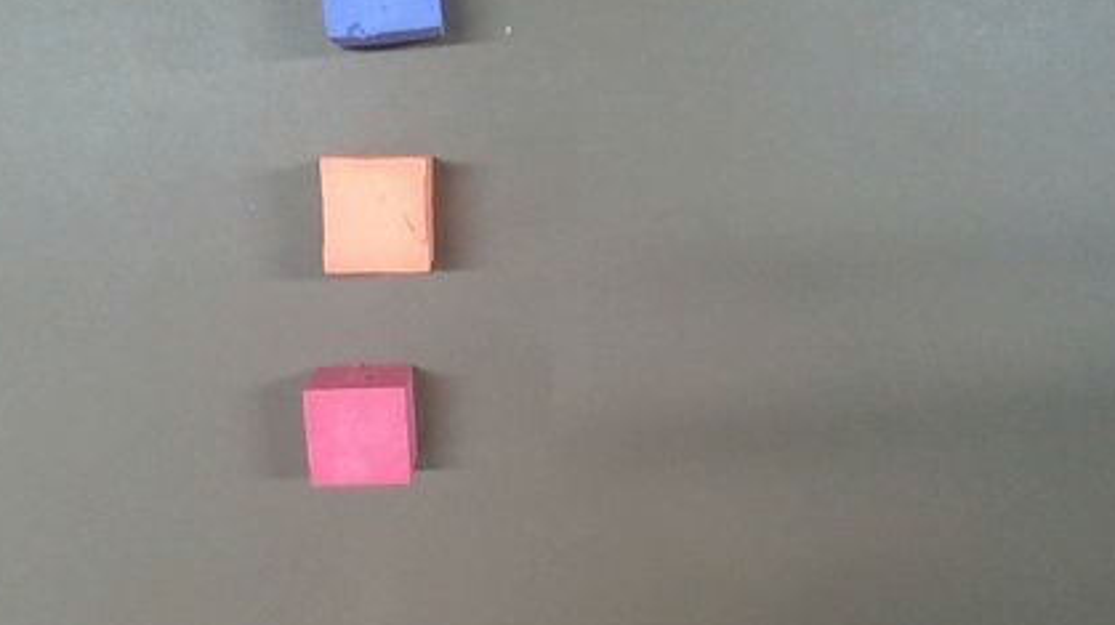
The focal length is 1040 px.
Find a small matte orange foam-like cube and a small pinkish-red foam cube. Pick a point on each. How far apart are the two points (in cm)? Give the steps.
Small matte orange foam-like cube: at (376, 198), depth ≈ 56.4 cm
Small pinkish-red foam cube: at (357, 408), depth ≈ 59.7 cm
Offset across the image ≈ 11.5 cm
Depth offset = 59.7 - 56.4 = 3.3 cm
Total distance = √(offset across the image² + depth offset²) = √(11.5² + 3.3²) = 12.0 cm
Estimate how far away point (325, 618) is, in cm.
69.5
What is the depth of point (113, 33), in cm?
60.1
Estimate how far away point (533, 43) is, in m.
0.60
